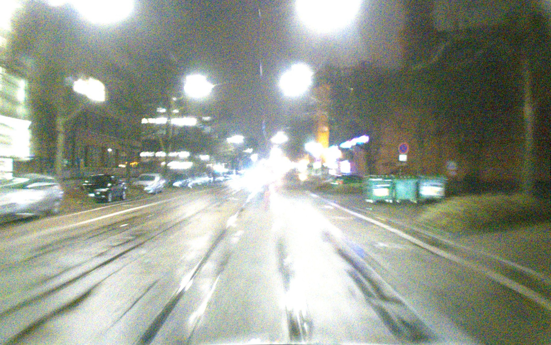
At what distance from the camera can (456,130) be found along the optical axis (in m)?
37.2

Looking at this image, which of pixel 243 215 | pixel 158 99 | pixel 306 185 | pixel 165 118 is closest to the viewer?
pixel 243 215

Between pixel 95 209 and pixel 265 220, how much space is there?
10122 millimetres

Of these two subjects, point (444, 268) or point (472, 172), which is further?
point (472, 172)

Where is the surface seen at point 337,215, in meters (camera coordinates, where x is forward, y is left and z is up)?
(18.86, -2.34, -1.76)

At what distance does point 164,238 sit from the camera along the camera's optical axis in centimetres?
1096

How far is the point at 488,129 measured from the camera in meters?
44.1

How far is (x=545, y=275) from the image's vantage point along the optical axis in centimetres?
730

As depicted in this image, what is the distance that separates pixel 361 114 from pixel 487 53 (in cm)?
2448

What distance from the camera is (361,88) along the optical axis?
3695 cm

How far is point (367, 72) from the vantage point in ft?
129

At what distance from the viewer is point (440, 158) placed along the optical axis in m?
43.3

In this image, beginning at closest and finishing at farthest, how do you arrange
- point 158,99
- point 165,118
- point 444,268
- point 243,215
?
point 444,268, point 243,215, point 158,99, point 165,118

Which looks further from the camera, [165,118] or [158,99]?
[165,118]

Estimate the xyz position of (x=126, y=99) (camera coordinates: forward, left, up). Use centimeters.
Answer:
(3079, 1023, 440)

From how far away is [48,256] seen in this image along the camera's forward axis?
915 cm

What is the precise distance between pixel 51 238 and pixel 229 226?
4.97 metres

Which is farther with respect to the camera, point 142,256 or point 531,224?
point 531,224

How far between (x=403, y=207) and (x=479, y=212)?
1107 centimetres

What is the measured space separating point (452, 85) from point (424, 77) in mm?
1740

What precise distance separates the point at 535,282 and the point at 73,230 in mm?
11528

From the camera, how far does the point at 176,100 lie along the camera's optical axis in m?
38.9

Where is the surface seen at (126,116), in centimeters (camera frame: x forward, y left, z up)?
(3122, 1035, 342)
